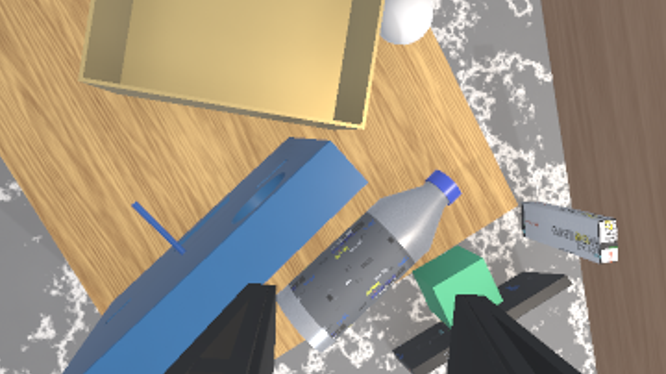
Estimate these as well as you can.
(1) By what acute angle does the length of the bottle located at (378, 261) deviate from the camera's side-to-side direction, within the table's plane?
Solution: 41 degrees
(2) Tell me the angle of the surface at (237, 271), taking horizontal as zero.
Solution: 0 degrees
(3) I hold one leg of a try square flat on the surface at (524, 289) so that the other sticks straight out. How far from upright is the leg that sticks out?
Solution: 74 degrees
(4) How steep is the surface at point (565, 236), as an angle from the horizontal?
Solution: 90 degrees
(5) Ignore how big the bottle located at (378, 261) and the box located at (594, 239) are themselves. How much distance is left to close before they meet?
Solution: 8.2 centimeters
